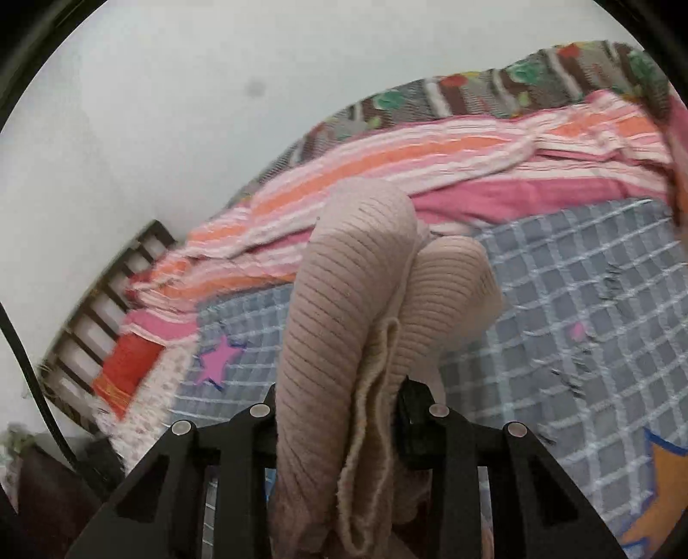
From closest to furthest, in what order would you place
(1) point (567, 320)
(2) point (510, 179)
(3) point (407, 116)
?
(1) point (567, 320), (2) point (510, 179), (3) point (407, 116)

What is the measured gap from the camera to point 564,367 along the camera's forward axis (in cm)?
20.5

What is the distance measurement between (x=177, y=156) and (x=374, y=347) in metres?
1.03

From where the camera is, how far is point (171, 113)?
23.69 inches

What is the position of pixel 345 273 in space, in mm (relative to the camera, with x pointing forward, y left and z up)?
(70, 1, 5)

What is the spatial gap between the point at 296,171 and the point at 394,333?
0.46 metres

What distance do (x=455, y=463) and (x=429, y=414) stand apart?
0.070ft

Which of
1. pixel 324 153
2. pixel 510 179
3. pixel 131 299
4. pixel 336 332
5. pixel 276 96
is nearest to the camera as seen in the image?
pixel 336 332

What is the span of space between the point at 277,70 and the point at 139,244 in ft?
3.17

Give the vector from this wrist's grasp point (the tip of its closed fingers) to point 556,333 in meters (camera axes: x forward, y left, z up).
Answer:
(0.108, -0.239, -0.010)

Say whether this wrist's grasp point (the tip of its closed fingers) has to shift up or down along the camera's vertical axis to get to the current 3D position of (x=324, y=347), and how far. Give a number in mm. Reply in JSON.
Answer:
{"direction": "up", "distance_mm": 23}

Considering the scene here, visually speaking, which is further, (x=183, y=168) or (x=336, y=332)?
(x=183, y=168)

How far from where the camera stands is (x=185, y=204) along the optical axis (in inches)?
34.72

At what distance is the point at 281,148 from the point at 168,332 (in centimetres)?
66.5

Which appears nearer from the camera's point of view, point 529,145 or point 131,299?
point 529,145

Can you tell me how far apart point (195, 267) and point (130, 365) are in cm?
44.4

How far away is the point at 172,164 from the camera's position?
2.460 ft

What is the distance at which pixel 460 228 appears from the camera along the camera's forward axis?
350mm

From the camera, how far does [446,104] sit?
35.6 centimetres

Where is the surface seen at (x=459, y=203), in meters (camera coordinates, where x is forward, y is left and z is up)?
(0.332, -0.152, 0.124)

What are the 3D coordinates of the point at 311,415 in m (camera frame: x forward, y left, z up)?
(0.063, 0.010, -0.032)

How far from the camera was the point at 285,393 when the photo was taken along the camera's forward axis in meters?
0.07

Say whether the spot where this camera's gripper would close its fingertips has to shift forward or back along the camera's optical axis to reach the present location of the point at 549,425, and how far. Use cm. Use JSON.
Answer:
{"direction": "forward", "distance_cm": 4.3}

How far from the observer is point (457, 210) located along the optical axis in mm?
336

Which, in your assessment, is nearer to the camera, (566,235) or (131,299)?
(566,235)

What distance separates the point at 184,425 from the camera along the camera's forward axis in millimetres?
62

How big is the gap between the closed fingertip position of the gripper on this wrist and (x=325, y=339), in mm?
68
